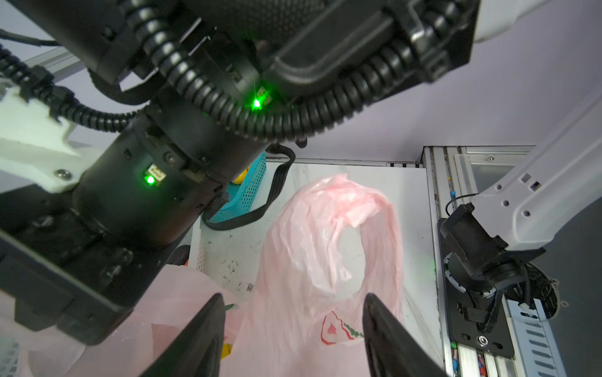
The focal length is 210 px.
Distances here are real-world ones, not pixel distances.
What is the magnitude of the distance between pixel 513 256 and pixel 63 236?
0.364 meters

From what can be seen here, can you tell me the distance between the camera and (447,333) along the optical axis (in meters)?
0.313

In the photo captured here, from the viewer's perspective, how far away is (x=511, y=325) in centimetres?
29.7

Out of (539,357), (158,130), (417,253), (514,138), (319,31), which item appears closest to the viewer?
(319,31)

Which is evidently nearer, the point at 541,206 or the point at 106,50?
the point at 106,50

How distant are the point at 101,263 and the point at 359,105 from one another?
0.128 meters

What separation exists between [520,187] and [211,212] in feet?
0.928

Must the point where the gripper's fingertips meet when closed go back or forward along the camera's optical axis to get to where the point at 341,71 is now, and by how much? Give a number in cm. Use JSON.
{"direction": "back", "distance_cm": 2.9}

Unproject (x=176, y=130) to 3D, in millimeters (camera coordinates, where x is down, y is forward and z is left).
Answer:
(-23, 96, 54)

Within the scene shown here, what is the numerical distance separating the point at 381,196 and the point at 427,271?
36.6cm

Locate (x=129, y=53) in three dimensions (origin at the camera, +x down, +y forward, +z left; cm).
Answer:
(-4.5, 7.7, 6.1)

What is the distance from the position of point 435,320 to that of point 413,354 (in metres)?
0.355

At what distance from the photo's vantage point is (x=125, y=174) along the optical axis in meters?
0.100

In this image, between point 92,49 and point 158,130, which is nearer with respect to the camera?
point 92,49

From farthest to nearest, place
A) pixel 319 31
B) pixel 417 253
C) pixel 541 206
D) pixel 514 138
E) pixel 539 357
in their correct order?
pixel 514 138, pixel 417 253, pixel 539 357, pixel 541 206, pixel 319 31

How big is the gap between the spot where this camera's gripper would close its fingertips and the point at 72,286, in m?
0.091

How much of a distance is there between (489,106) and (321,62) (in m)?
0.578

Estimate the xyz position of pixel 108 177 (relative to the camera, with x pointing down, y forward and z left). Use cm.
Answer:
(-0.4, 10.2, 9.0)

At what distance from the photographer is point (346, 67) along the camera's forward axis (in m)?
0.064

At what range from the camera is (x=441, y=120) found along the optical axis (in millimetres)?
501

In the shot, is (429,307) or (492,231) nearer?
(492,231)

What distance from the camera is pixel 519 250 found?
22.0 centimetres

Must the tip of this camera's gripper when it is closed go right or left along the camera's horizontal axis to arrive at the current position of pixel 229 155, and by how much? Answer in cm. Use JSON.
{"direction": "left", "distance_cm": 3.1}

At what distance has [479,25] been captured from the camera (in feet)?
0.238

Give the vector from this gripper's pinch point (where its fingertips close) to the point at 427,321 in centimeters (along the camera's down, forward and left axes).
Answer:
(14.6, 23.4, -20.5)

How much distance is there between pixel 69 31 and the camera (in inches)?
2.86

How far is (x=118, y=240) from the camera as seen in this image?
0.107m
